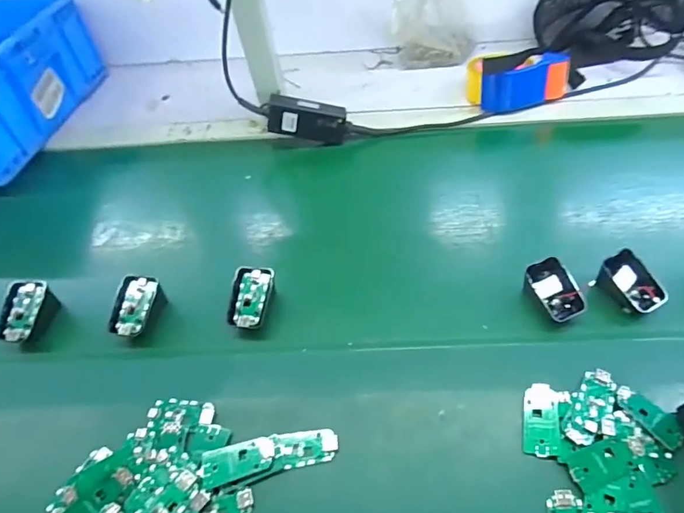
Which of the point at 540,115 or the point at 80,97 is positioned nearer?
the point at 540,115

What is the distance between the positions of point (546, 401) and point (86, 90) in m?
0.970

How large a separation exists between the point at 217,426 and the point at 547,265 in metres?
0.376

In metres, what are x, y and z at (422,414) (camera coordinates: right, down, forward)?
(0.077, 0.151, 0.426)

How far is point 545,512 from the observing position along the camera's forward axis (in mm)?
358

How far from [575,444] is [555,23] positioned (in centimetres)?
75.5

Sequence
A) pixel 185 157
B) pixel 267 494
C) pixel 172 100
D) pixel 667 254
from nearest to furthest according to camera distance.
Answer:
pixel 267 494, pixel 667 254, pixel 185 157, pixel 172 100

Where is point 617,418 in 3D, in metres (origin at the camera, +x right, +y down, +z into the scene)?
(0.251, 0.147, 0.389)

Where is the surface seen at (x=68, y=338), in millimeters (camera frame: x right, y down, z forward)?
(-337, 103, 607)

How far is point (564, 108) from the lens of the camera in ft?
2.419

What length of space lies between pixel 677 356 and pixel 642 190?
0.256m

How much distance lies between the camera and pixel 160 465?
421mm

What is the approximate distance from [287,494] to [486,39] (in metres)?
0.884

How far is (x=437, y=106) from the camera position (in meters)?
0.764

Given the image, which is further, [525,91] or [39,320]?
[525,91]

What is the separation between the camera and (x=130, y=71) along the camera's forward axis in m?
1.005

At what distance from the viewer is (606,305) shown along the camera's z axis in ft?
1.588

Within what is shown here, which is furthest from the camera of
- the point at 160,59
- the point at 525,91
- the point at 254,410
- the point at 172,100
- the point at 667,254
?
the point at 160,59

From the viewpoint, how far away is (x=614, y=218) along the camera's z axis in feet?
1.857

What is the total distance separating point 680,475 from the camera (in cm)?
35.7

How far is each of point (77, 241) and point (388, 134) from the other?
693 millimetres

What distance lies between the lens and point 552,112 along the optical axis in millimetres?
740

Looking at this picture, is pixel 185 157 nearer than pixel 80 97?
Yes
